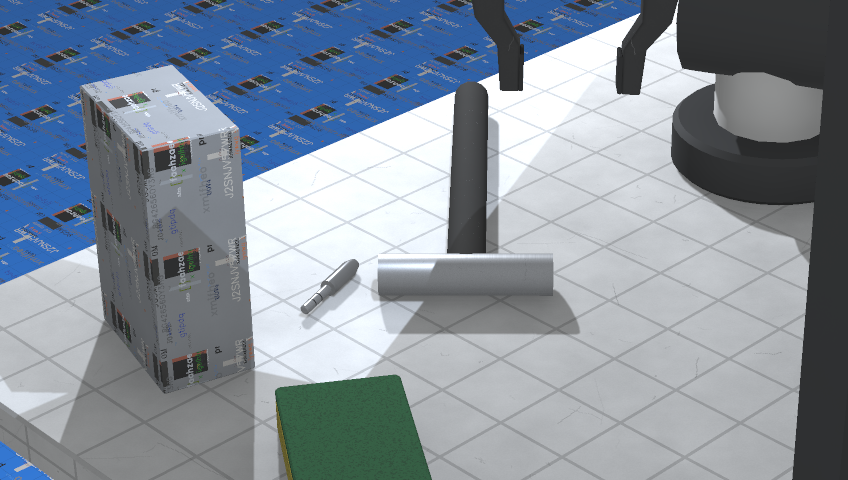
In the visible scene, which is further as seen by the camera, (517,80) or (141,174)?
(141,174)

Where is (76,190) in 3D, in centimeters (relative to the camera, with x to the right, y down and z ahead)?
(-54.5, -7.8, 338.3)

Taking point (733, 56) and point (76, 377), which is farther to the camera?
point (733, 56)

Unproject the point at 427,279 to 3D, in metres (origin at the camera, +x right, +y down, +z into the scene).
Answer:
(0.002, 0.025, 1.352)

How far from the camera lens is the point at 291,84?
3.71m

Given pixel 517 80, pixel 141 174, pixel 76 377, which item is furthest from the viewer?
pixel 76 377

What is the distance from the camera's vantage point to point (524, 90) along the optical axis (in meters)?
1.63

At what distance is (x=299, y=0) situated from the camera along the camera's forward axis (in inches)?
158.85

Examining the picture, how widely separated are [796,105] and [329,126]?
7.051ft

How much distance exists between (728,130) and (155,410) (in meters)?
0.47

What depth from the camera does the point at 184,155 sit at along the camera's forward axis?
120.9 cm

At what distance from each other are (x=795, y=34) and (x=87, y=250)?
1.598 ft

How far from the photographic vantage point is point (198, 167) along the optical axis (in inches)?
47.91

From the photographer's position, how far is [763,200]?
146.0 cm

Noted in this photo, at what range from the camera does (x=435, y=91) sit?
3.68 m

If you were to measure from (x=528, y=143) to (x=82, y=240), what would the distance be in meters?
1.79

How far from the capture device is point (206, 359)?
127.7 centimetres

